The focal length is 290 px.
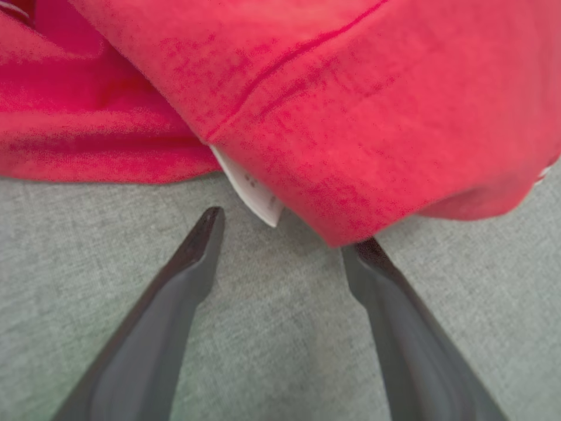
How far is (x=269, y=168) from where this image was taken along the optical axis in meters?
0.076

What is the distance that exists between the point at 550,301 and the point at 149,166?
0.171 meters

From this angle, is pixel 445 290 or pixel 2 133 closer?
pixel 2 133

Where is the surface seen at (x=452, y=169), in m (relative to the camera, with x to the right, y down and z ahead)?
(0.040, -0.010, 0.067)

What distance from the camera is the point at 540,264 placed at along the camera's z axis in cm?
12.6

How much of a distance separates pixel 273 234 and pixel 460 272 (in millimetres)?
76

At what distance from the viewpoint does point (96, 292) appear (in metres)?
0.079

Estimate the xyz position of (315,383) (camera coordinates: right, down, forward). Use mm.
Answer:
(10, 51, 85)

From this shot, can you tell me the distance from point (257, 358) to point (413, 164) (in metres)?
0.068

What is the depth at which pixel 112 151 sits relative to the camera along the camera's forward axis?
0.095 metres

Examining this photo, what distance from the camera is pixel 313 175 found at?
0.236ft

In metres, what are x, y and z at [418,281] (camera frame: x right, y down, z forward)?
(0.051, 0.026, 0.106)

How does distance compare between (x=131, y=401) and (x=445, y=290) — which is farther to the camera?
(x=445, y=290)

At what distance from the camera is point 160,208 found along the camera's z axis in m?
0.092

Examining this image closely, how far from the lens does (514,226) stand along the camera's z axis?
130 millimetres

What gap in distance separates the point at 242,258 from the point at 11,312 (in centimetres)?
6.4

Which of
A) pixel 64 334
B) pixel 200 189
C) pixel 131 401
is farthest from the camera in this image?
pixel 200 189

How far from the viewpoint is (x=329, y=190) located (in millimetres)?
72

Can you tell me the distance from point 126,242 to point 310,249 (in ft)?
0.194

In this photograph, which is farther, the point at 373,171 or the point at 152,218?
the point at 152,218

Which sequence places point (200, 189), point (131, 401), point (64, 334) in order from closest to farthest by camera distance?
1. point (131, 401)
2. point (64, 334)
3. point (200, 189)

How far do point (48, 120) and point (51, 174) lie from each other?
1.8 centimetres

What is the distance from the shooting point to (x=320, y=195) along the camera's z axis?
74 millimetres
